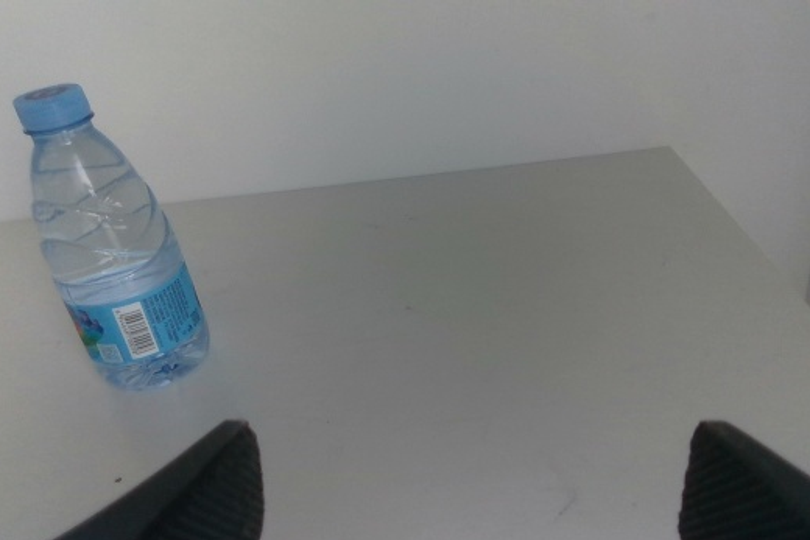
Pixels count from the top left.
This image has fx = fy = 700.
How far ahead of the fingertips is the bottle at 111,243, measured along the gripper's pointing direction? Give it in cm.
That'd be 24.0 cm.
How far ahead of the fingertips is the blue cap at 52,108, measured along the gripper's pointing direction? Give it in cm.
That'd be 23.7 cm.
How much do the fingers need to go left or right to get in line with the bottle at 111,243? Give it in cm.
About 17.2 cm to the left, I think.
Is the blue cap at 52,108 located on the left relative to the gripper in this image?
yes
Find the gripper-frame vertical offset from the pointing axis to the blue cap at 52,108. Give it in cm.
Jog 3.2 cm up.
